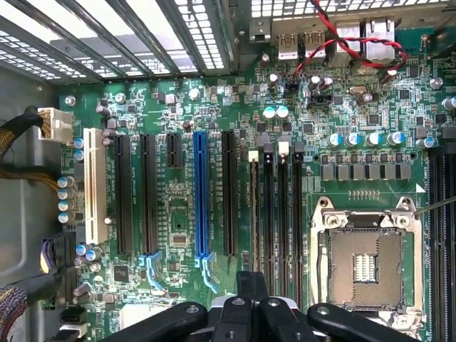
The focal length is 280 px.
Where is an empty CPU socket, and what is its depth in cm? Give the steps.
Pixel: (363, 268)
Edge pixels: (365, 229), (365, 309)
Size in pixels = 309 - 229 = 80 px
Physical size ≈ 5.8 cm
Distance = focal length * physical size / size in pixels = 280 * 5.8 / 80 = 20.3 cm
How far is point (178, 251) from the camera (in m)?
0.215
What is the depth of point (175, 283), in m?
0.215
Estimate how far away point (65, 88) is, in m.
0.222
